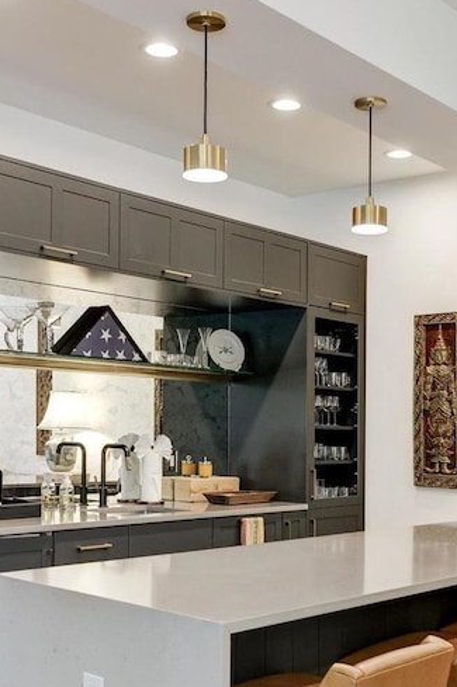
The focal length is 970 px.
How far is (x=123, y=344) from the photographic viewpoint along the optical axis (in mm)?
5432

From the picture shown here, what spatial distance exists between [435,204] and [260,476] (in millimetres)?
2010

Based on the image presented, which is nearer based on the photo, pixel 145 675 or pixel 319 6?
pixel 145 675

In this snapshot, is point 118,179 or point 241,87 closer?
point 241,87

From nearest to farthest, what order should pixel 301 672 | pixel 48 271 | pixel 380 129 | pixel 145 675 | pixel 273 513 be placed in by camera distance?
pixel 145 675, pixel 301 672, pixel 380 129, pixel 48 271, pixel 273 513

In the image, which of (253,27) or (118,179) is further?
(118,179)

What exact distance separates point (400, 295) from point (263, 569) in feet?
11.7

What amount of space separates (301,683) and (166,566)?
0.57m

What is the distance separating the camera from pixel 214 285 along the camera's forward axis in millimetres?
5373

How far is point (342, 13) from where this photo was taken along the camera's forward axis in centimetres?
309

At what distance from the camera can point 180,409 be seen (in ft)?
19.7

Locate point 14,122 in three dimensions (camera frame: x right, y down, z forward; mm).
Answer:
(-1059, -1088, 4940)

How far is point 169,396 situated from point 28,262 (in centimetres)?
169

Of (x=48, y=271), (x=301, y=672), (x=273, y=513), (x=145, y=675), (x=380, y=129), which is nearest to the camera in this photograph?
(x=145, y=675)

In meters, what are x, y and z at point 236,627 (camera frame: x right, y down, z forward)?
(0.02, 0.64, 2.14)

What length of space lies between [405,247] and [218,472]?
6.14 ft

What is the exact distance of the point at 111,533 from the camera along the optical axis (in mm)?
4608

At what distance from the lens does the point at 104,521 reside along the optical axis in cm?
456

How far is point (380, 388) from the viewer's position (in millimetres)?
6224

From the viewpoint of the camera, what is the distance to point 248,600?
2.38 m

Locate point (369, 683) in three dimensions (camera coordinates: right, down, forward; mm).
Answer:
(319, 771, 2131)

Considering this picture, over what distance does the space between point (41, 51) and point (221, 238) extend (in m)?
1.64

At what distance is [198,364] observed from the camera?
5.92 metres
